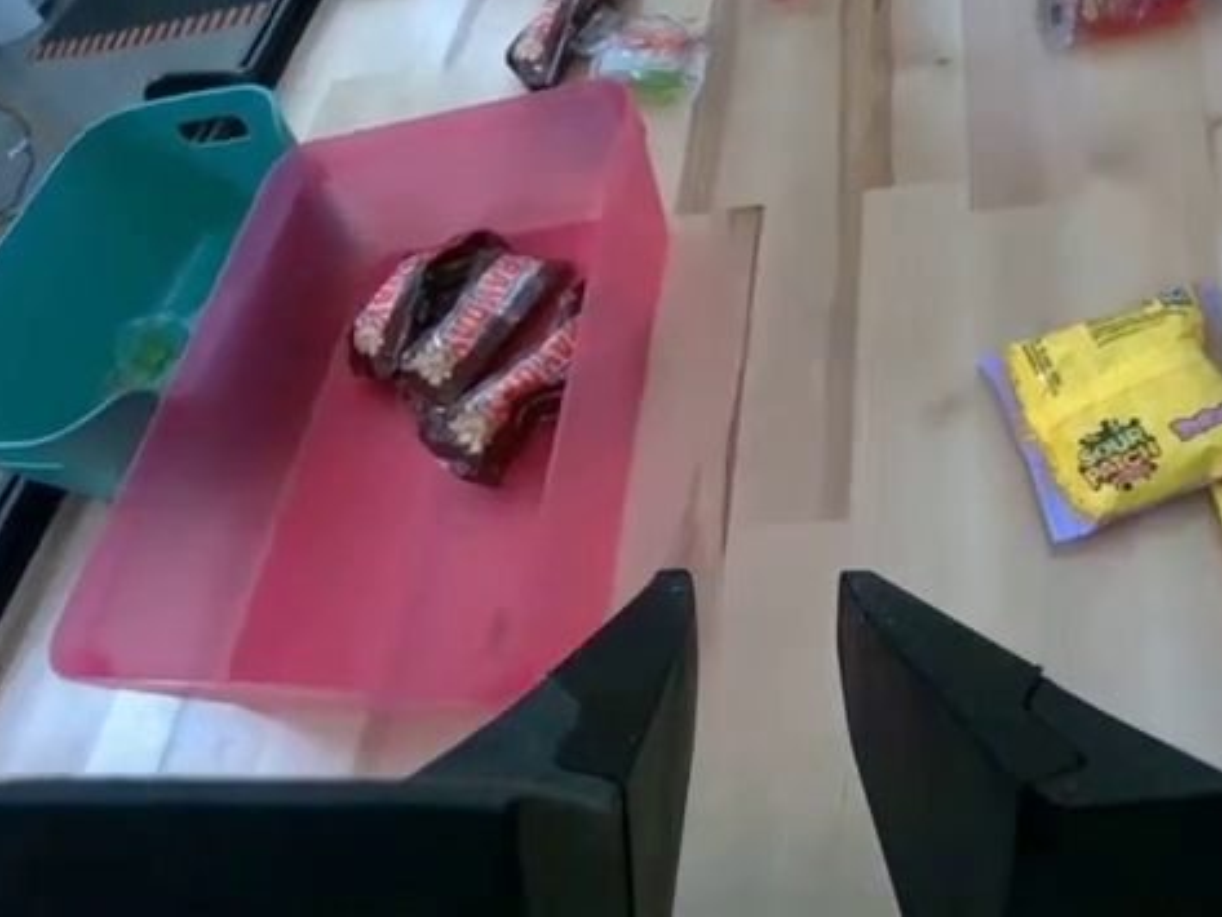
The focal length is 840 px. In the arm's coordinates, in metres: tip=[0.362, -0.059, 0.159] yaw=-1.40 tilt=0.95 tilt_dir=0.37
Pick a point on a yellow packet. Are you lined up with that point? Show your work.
Yellow packet: at (1135, 424)
Spot straight below the gripper: (882, 819)
Offset right in the picture ≈ 0.092 m
Offset up in the picture ≈ 0.104 m
Picture right, in the arm's axes = (cos(yaw), sin(yaw)) = (cos(-1.40), sin(-1.40)) = (0.170, -0.985)
Picture up, in the arm's axes = (-sin(yaw), cos(yaw)) = (0.985, 0.170)
Move = offset right × picture right + offset up × picture up = 0.092 × (0.170, -0.985) + 0.104 × (0.985, 0.170) = (0.118, -0.073) m
Goal = tip + move = (0.362, -0.059) + (0.118, -0.073) = (0.480, -0.132) m
Distance to move = √(0.118² + (-0.073)²) = 0.139 m
Lined up (within 0.02 m)? 0.139 ≥ 0.02, so no
